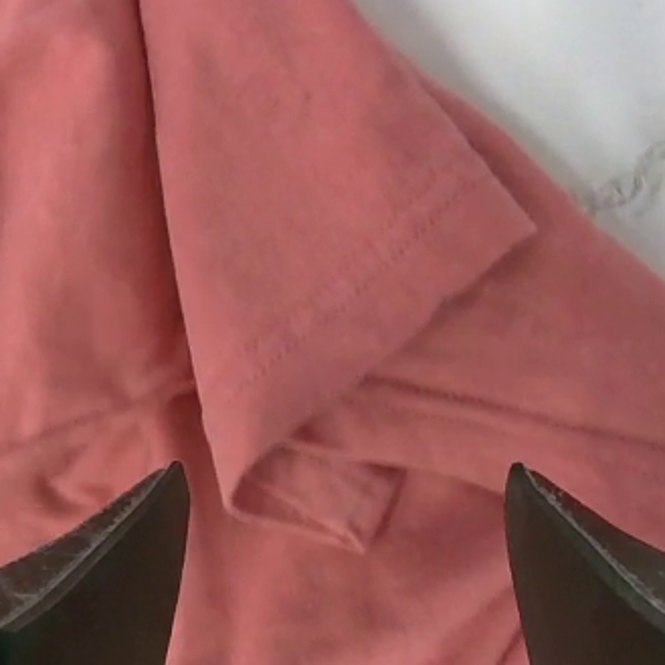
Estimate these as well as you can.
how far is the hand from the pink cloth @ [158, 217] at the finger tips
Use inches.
Estimated at 3.1 inches.

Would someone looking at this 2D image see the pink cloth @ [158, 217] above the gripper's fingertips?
Yes.

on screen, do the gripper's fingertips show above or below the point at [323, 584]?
In the photo, the gripper's fingertips are above the point at [323, 584].

